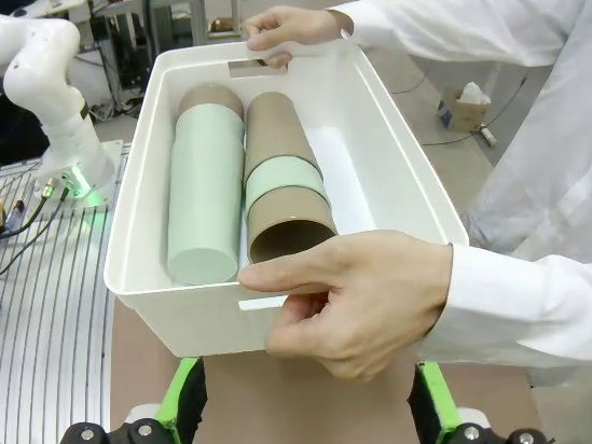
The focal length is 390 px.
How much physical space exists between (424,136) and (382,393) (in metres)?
2.103

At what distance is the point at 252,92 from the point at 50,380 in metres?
0.625

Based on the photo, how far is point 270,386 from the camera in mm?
476

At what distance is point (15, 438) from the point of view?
1.633 feet

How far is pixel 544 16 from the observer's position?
41.7cm

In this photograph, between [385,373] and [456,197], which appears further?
[456,197]

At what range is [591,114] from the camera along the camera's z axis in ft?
1.258

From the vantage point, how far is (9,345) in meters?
0.605

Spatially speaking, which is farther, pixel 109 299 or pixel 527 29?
pixel 109 299

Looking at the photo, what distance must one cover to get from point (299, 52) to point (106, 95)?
7.297 feet

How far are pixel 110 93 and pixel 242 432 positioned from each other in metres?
2.404

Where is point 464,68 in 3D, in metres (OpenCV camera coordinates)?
(1.465, -1.357, 2.996)

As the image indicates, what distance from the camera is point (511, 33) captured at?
1.540ft

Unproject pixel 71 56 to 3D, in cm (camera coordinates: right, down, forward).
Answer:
(-44.9, -34.5, 64.7)

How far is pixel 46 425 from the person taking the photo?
52.6 centimetres

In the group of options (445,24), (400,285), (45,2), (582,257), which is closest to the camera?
(400,285)

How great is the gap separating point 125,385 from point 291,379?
23.0 centimetres

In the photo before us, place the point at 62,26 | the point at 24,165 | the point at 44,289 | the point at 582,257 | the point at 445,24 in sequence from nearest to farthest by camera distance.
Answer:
1. the point at 582,257
2. the point at 445,24
3. the point at 62,26
4. the point at 44,289
5. the point at 24,165

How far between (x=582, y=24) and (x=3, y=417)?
114.1 cm

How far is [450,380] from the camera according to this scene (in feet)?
1.587

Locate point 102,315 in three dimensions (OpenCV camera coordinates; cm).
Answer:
(-37.5, 17.7, 67.3)

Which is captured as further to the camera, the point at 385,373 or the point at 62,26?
the point at 62,26

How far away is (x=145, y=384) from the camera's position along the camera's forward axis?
466mm
